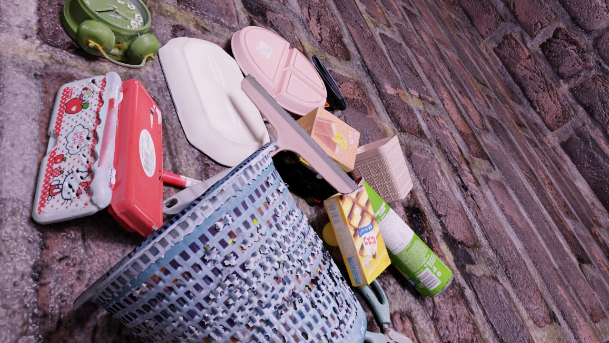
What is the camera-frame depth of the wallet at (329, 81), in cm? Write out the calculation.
Edge pixels: (316, 55), (331, 110)
Real span across the line of sight ≈ 12.9 cm
Span in pixels = √((331 − 316)² + (110 − 55)²) = 57 px
Focal length ≈ 440 px
Distance from the camera = focal length × real span ÷ span in pixels = 440 × 12.9 ÷ 57 = 99.6 cm
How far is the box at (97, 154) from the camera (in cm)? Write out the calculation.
Edge pixels: (129, 79), (129, 231)
Real span across the line of sight ≈ 17.7 cm
Span in pixels = 231 − 79 = 152 px
Distance from the camera = focal length × real span ÷ span in pixels = 440 × 17.7 ÷ 152 = 51.2 cm
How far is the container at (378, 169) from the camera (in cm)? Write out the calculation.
Edge pixels: (370, 143), (391, 203)
Real span across the line of sight ≈ 12.2 cm
Span in pixels = √((391 − 370)² + (203 − 143)²) = 64 px
Distance from the camera = focal length × real span ÷ span in pixels = 440 × 12.2 ÷ 64 = 83.9 cm
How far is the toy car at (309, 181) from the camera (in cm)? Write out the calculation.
Edge pixels: (274, 155), (324, 200)
Real span across the line of sight ≈ 10.7 cm
Span in pixels = √((324 − 274)² + (200 − 155)²) = 67 px
Distance from the camera = focal length × real span ÷ span in pixels = 440 × 10.7 ÷ 67 = 70.3 cm
